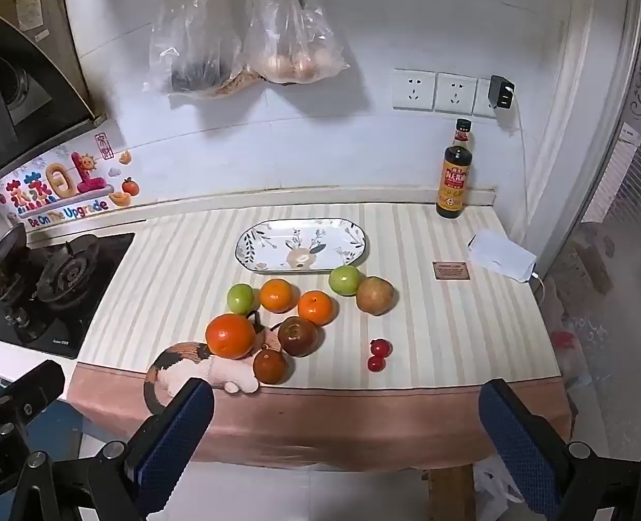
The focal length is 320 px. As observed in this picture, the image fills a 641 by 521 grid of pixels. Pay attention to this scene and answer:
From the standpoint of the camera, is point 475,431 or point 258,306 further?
point 258,306

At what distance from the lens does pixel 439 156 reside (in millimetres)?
672

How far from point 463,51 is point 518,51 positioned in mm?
121

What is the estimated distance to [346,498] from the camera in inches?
35.19

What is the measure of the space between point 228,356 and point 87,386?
13.29 inches

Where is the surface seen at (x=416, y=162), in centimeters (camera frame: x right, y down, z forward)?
(21.5, -22.9, 69.2)

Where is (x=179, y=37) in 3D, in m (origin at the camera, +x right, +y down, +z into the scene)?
(-0.239, -0.375, 0.403)

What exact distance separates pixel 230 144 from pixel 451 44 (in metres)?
0.516

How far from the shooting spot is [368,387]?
1.505ft

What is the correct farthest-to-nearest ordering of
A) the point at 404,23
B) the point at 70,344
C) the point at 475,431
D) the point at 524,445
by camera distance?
1. the point at 70,344
2. the point at 404,23
3. the point at 475,431
4. the point at 524,445

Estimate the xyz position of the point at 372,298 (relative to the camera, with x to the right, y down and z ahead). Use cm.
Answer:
(8.5, 6.2, 52.6)

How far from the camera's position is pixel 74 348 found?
547mm

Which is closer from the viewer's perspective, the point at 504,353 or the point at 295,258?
the point at 504,353

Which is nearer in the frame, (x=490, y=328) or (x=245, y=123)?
(x=490, y=328)

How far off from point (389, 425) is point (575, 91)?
0.653 metres

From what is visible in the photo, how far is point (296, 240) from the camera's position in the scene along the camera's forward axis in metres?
0.692

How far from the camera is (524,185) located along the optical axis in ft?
2.011

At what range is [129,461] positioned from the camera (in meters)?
0.061

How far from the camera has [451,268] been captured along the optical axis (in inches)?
23.97

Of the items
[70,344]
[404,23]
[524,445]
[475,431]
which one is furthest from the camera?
[70,344]

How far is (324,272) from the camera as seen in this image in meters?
0.630

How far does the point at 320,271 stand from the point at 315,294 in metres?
0.098

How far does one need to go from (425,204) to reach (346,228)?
0.221 meters
